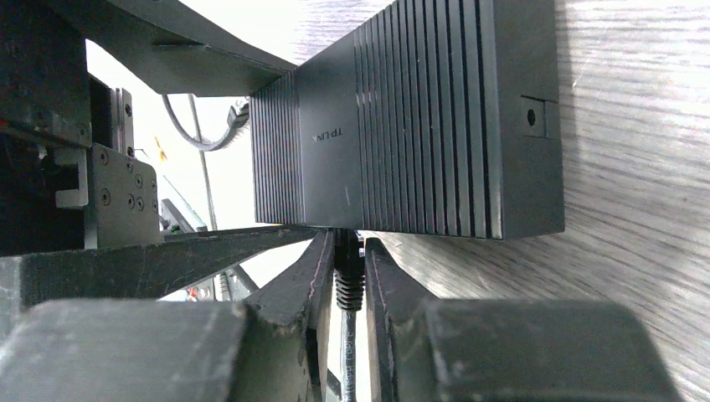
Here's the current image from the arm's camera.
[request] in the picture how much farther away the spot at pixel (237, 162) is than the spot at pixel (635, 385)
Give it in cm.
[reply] About 25.4 cm
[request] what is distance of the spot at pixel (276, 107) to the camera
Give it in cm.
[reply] About 16.1 cm
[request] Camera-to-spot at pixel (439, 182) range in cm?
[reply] About 9.4 cm
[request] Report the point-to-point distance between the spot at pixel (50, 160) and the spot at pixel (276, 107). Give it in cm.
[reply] About 8.4 cm
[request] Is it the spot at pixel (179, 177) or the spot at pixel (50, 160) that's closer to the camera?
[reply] The spot at pixel (50, 160)
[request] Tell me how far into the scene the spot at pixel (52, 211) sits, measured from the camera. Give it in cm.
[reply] About 11.9 cm
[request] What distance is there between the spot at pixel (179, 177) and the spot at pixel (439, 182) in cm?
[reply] About 40.4 cm
